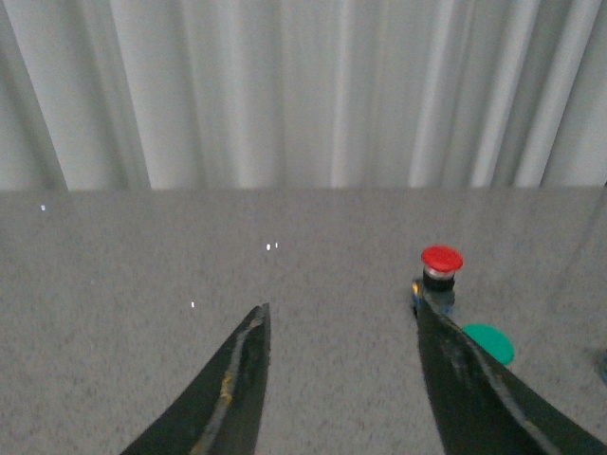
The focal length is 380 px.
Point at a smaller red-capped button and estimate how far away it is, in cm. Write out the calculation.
Pixel: (441, 258)
Endpoints: (422, 252), (462, 265)
Apparent span = √((462 − 422)² + (265 − 252)²) = 42 px
Actual span ≈ 3.7 cm
Depth = focal length × actual span / apparent span = 380 × 3.7 / 42 = 33.5 cm
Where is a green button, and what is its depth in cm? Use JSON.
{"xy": [489, 338], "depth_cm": 26.9}
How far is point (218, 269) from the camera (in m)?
0.464
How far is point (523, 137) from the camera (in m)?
0.642
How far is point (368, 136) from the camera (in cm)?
63.3
